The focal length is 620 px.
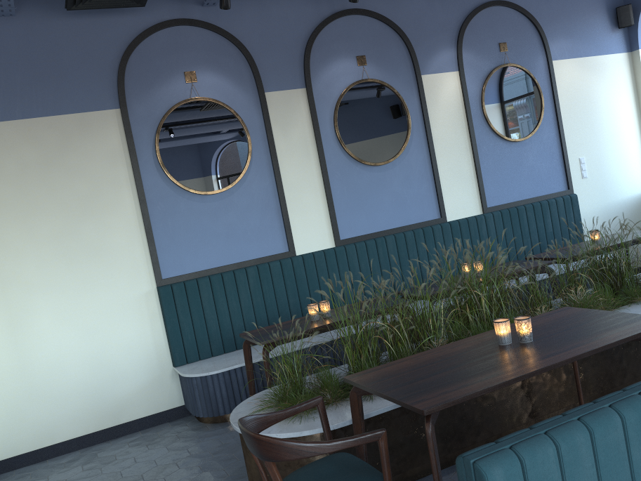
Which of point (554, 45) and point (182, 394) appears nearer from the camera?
point (182, 394)

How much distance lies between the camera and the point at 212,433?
4.80 metres

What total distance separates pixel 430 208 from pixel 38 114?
3743 millimetres

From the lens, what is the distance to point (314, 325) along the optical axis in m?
4.39

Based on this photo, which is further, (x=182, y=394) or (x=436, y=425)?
(x=182, y=394)

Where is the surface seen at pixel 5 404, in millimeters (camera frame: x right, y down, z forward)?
(-2446, 1272, 4800)

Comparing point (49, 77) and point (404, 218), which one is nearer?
point (49, 77)

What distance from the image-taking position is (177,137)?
17.6 feet

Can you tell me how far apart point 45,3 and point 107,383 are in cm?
312

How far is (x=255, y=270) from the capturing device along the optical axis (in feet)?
18.3

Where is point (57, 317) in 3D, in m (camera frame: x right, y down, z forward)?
(-2.11, 0.61, 4.96)

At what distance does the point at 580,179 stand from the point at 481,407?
179 inches

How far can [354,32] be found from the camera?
20.0 ft

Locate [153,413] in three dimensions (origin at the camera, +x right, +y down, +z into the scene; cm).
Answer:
(-142, 147, 525)

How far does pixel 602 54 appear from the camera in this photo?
24.4 ft

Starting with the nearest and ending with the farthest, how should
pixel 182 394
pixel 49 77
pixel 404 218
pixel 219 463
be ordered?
pixel 219 463 → pixel 49 77 → pixel 182 394 → pixel 404 218

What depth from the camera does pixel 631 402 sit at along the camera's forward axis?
5.32 feet

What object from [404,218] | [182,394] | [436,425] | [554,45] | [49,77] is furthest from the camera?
[554,45]

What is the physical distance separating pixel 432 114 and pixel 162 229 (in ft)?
9.87

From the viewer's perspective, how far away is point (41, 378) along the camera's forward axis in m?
4.91

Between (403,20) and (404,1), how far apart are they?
20 cm

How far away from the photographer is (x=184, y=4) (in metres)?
5.43

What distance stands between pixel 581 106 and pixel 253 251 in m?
4.34
